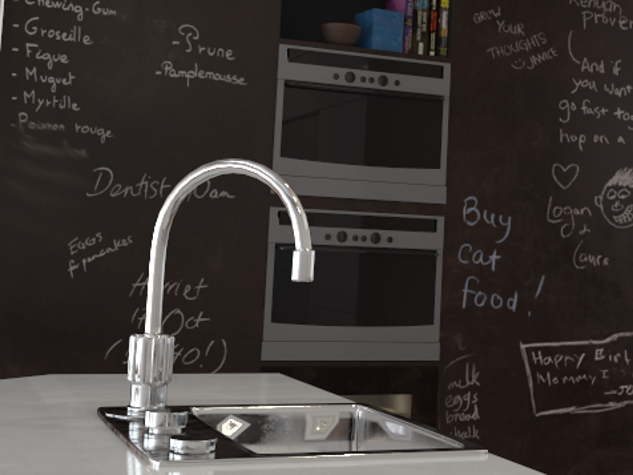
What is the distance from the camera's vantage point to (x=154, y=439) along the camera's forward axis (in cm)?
162

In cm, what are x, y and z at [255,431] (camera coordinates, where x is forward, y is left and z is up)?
(198, 10, -31)

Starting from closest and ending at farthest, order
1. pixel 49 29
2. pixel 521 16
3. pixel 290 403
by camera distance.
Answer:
pixel 290 403 → pixel 49 29 → pixel 521 16

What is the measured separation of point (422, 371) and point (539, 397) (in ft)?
1.46

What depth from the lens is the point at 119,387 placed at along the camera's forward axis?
2.25 m

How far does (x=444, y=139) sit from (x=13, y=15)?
4.47 feet

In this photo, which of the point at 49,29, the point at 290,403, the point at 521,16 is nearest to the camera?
the point at 290,403

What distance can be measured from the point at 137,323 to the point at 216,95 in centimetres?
71

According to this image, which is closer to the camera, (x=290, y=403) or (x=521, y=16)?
(x=290, y=403)

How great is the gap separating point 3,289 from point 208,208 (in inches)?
24.0

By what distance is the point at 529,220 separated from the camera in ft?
12.9

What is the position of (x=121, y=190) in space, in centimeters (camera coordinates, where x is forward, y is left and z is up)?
(351, 56, 14)

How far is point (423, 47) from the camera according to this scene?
12.6ft

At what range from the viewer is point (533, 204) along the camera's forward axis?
393 centimetres

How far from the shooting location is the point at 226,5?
3.60 metres

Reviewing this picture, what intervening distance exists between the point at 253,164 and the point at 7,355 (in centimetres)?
184

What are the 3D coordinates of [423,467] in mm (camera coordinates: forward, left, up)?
(1500, -135, -287)

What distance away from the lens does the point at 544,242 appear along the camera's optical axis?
3.94 metres

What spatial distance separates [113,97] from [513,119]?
1.31 m

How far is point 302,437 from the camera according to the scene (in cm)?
201

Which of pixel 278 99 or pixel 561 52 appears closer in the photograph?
pixel 278 99

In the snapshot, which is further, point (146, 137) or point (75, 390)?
point (146, 137)

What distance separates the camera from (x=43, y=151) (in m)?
3.44
